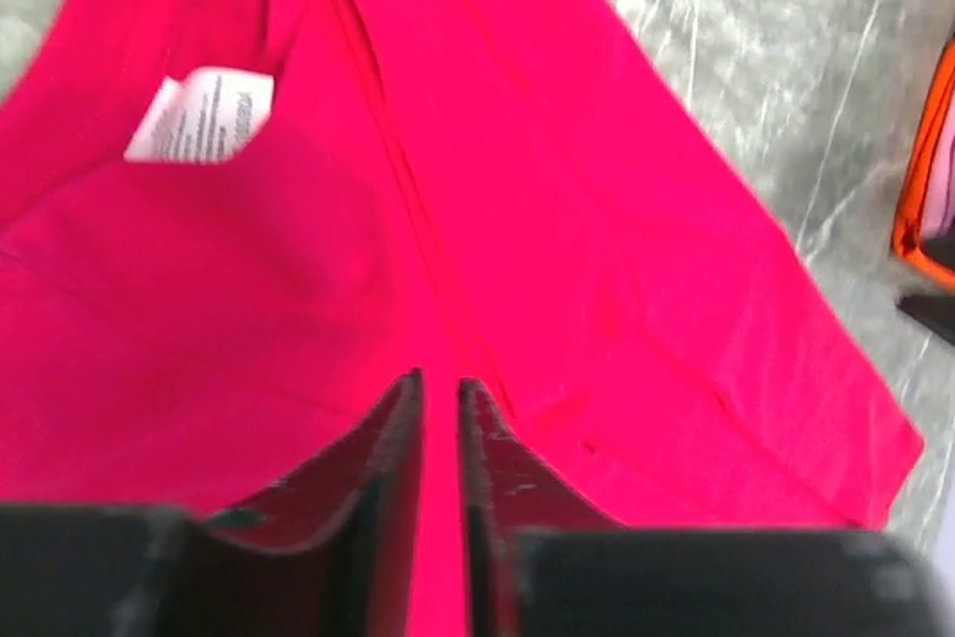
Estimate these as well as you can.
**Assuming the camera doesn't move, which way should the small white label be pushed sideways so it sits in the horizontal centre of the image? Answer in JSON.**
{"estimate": "right"}

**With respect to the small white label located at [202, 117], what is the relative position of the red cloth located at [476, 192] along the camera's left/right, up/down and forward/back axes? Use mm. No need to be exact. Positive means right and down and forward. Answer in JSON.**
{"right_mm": 75, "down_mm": 11, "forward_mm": 60}

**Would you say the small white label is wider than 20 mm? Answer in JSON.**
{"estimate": true}

